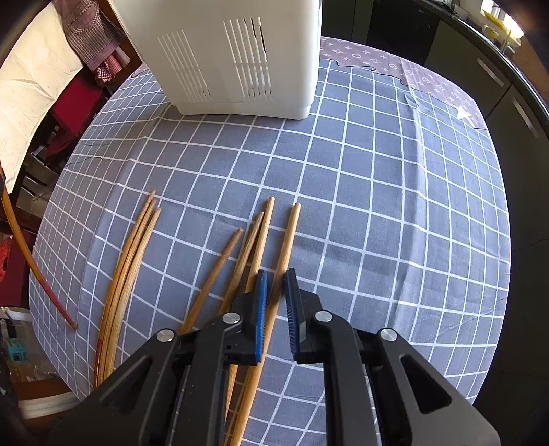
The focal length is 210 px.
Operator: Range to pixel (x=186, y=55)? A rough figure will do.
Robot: 10 cm.
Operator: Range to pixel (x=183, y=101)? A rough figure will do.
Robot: 16 cm.
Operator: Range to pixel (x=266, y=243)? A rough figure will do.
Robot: 14 cm.
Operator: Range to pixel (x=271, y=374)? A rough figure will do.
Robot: 11 cm.
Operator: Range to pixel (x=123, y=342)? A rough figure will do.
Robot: 12 cm.
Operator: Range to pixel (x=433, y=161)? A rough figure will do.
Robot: 14 cm.
